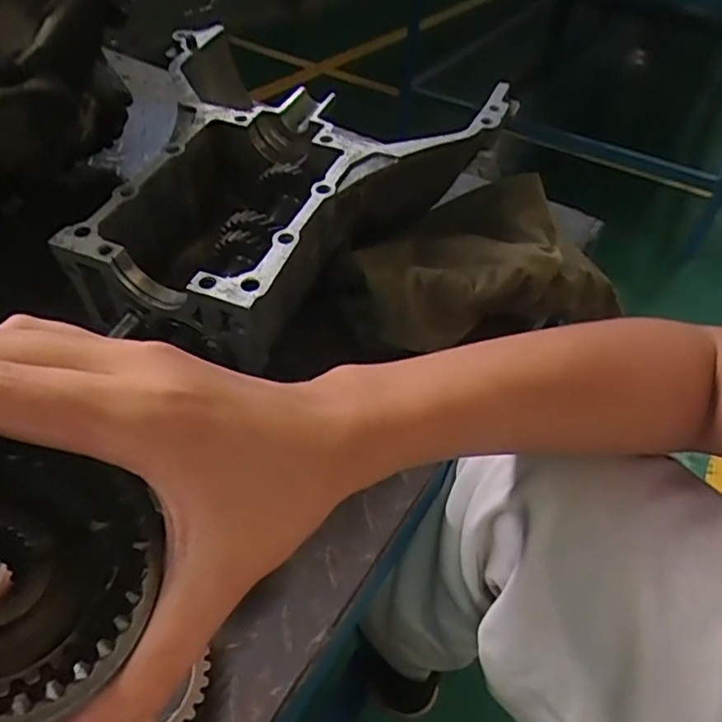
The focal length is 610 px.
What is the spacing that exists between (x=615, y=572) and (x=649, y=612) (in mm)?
24

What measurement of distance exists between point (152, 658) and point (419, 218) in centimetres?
42.9

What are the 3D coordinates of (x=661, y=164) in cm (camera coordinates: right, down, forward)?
(94.3, -61.7, 190.5)

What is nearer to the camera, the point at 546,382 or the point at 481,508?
the point at 546,382

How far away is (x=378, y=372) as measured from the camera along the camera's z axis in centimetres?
24.7

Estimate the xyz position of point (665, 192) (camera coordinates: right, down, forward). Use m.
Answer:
(0.979, -0.542, 1.951)

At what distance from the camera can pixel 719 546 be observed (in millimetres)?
301

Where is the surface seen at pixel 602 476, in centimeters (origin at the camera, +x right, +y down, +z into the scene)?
(12.1, 5.8, 30.3)

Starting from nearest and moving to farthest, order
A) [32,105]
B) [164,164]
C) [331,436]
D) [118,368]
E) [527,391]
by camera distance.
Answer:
[118,368]
[331,436]
[527,391]
[164,164]
[32,105]

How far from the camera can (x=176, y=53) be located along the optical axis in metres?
0.530

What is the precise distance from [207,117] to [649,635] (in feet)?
1.427

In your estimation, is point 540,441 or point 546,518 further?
point 546,518

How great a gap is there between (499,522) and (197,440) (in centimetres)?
21.3

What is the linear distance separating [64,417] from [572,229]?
0.562 meters

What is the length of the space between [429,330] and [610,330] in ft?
0.473

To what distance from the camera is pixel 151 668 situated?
0.159 meters

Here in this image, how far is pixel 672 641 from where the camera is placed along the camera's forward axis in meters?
0.292

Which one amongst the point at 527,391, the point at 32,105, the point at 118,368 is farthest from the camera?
the point at 32,105

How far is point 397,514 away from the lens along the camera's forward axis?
0.349m

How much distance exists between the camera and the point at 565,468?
30.4 centimetres

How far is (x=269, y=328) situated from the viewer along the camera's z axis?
14.99 inches

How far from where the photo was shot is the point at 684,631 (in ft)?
0.958

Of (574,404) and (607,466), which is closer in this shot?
(574,404)
